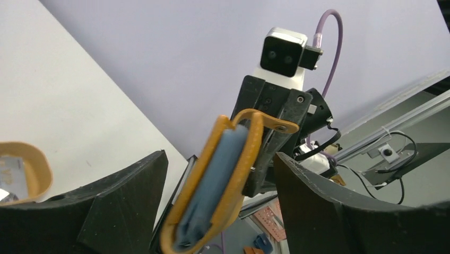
(1) gripper pushed 20 centimetres where it points... still short of the pale printed card at (7, 177)? Write 1 for yes and 0 for no.
Solution: 0
(2) Compared with the jaws, is the pale printed card at (7, 177) on the left or the right?
Solution: left
(3) Determine whether the holder at (234, 175) is within 2 centimetres of the end-effector fingertips. Write 1 for yes and 0 for no.
Solution: 0
